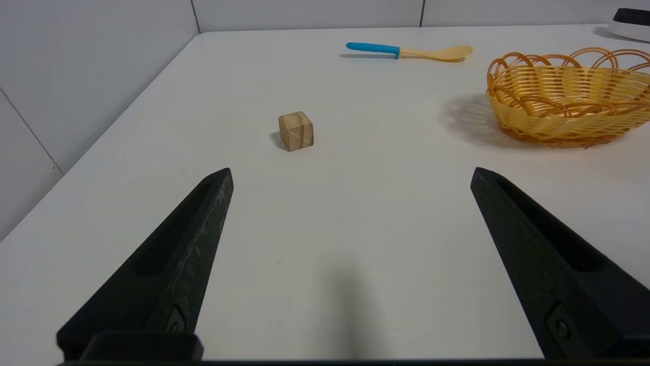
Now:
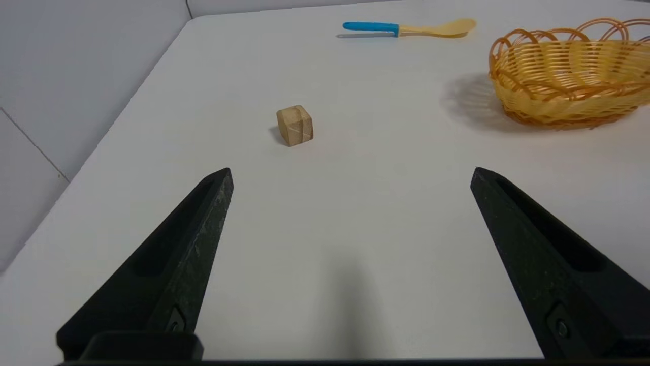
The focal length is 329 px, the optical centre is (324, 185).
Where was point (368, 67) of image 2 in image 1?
[370, 84]
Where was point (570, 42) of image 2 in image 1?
[563, 68]
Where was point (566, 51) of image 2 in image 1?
[560, 76]
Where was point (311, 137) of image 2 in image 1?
[311, 143]
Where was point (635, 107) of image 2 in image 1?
[627, 129]
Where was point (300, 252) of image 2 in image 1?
[297, 251]
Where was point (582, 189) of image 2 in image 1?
[579, 202]
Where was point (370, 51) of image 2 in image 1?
[371, 70]
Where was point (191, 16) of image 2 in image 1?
[199, 31]
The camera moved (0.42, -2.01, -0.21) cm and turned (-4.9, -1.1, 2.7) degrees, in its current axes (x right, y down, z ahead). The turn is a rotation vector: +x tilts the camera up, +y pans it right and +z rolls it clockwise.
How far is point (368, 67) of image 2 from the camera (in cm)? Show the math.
In image 1: (370, 84)
Lens distortion: small
Without the rotation = (370, 84) rotated by (4.9, 1.1, -2.7) degrees = (372, 50)
Parallax in y = 50 - 67 = -17 px
Pixels from centre = 50 - 185 = -135 px
Depth = (focal length * move down - pixels from centre * move ahead) / parallax = (329 * (-2.01) - (-135) * (-0.21)) / (-17) = (-661.29 - 28.35) / (-17) = -689.64 / (-17) = 40.6 cm
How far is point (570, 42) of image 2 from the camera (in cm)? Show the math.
In image 1: (563, 68)
Lens distortion: small
Without the rotation = (563, 68) rotated by (4.9, 1.1, -2.7) degrees = (575, 21)
Parallax in y = 21 - 42 = -21 px
Pixels from centre = 21 - 185 = -164 px
Depth = (focal length * move down - pixels from centre * move ahead) / parallax = (329 * (-2.01) - (-164) * (-0.21)) / (-21) = (-661.29 - 34.44) / (-21) = -695.73 / (-21) = 33.1 cm
